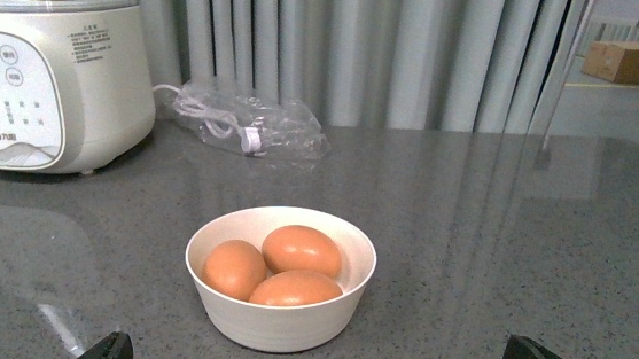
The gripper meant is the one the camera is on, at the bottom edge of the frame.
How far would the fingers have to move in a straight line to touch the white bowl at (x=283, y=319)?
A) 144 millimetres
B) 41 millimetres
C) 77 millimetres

A

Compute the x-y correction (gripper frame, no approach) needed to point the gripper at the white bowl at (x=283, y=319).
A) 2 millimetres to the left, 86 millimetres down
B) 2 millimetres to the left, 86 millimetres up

A

